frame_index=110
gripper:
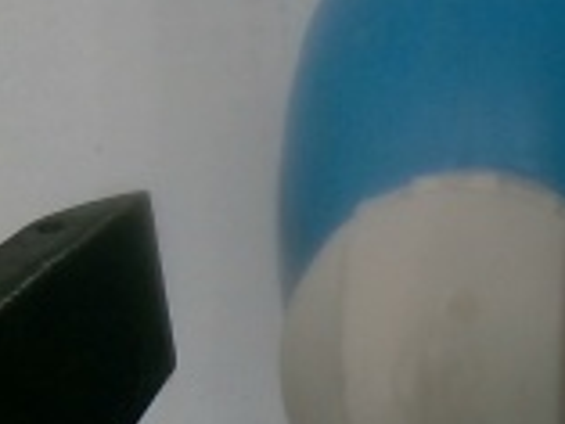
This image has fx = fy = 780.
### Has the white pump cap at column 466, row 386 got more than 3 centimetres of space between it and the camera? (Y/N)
Y

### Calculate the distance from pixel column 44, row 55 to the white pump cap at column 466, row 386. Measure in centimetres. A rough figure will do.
25 centimetres

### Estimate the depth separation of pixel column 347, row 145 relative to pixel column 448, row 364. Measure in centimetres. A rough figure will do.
3 centimetres

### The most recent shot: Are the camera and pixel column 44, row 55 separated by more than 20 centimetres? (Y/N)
Y

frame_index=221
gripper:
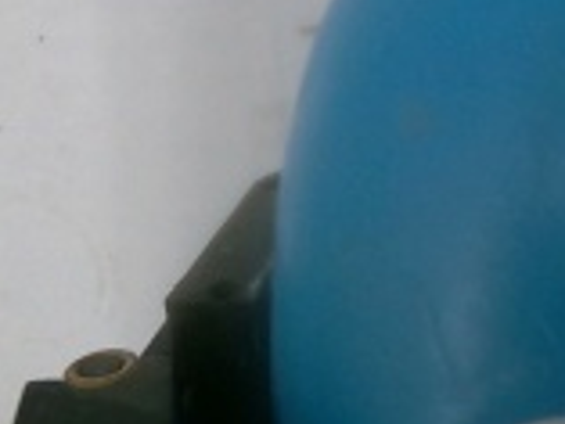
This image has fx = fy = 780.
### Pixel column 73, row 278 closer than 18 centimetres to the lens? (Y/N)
N

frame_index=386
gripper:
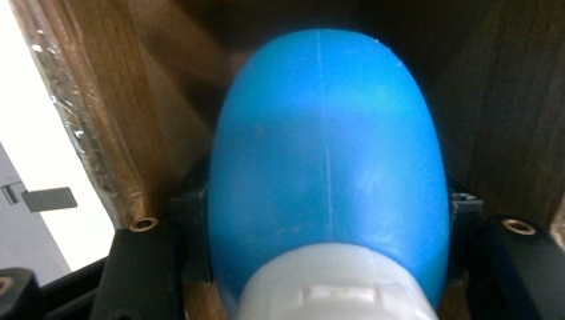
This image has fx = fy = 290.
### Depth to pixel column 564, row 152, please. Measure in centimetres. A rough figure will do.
7 centimetres

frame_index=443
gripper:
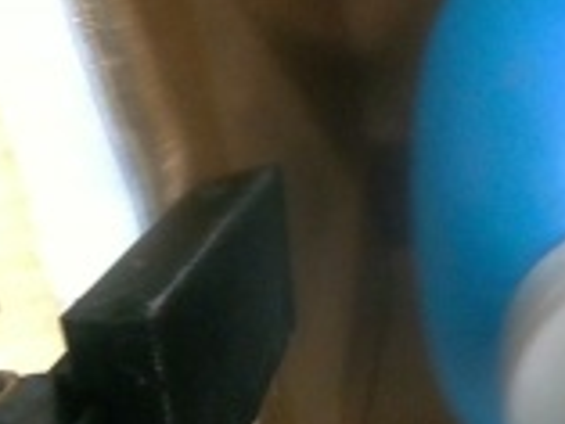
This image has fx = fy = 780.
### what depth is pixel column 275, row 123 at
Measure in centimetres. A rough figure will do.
16 centimetres

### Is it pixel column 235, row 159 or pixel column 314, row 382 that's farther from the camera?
Pixel column 314, row 382

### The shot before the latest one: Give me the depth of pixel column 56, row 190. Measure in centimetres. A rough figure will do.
26 centimetres

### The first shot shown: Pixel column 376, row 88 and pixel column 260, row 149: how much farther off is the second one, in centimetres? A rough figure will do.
18 centimetres

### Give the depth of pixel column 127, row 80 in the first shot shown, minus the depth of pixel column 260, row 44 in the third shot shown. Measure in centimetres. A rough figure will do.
8 centimetres

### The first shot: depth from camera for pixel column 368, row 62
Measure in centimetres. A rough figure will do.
9 centimetres

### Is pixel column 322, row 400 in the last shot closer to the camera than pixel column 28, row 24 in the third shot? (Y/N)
N

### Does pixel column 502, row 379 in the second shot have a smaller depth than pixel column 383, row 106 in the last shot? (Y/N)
Y

